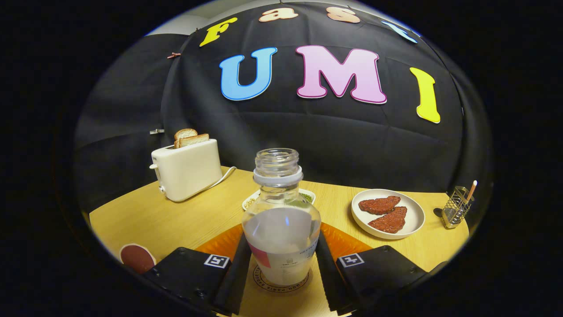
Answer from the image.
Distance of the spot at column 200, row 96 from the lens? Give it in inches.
26.1in.

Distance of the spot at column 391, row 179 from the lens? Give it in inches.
17.9in.

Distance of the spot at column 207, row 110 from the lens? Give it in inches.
26.2in.

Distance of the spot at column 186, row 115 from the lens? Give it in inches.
28.8in.

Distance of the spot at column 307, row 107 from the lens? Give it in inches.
19.9in.

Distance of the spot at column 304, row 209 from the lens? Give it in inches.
3.8in.

